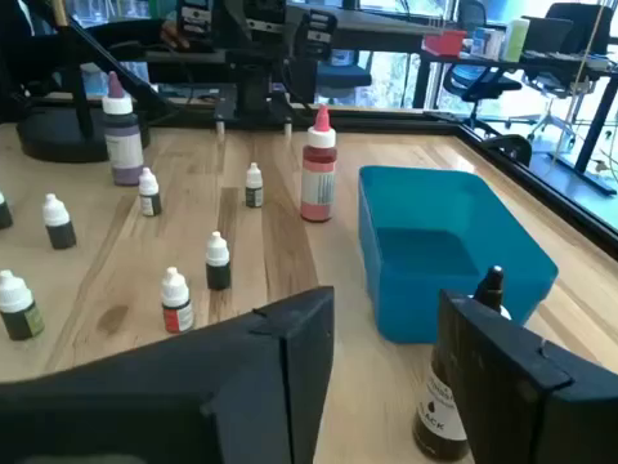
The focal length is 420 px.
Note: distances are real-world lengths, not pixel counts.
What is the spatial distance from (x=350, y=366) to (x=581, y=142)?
383.0 cm

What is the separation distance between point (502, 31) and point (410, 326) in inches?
94.63

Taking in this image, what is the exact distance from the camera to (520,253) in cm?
31.8

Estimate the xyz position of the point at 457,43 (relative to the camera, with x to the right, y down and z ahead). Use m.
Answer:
(0.803, -1.018, 2.183)

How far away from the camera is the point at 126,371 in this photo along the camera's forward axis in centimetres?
5.0

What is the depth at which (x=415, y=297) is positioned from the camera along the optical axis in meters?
0.274

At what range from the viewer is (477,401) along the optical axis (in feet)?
0.256

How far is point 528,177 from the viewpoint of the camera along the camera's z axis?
1.822ft

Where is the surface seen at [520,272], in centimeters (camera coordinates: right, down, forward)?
(16.4, 3.2, 30.9)

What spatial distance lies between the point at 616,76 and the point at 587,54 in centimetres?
29.9

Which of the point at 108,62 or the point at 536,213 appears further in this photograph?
the point at 108,62

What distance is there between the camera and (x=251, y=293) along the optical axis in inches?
13.48

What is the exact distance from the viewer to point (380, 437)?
234 mm

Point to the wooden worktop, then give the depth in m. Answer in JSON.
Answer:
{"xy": [280, 245], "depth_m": 0.406}

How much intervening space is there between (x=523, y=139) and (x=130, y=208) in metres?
0.570

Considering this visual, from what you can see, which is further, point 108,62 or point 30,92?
point 30,92

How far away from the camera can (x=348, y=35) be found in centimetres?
100.3

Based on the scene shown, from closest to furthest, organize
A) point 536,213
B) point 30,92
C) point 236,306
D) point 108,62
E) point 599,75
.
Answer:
point 236,306
point 536,213
point 108,62
point 30,92
point 599,75
